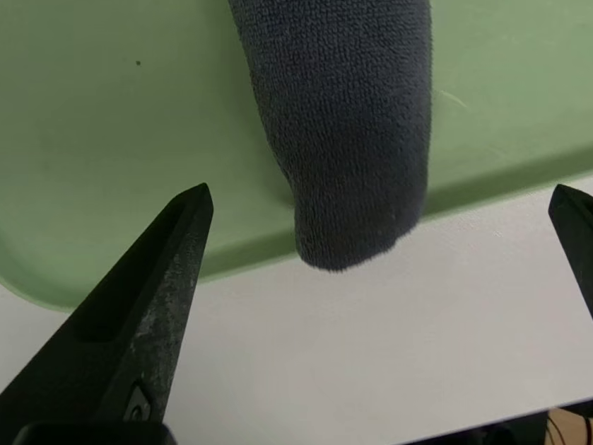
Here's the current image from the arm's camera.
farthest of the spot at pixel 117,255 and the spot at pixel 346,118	the spot at pixel 117,255
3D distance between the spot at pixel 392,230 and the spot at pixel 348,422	152 millimetres
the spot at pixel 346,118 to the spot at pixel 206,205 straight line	44 millimetres
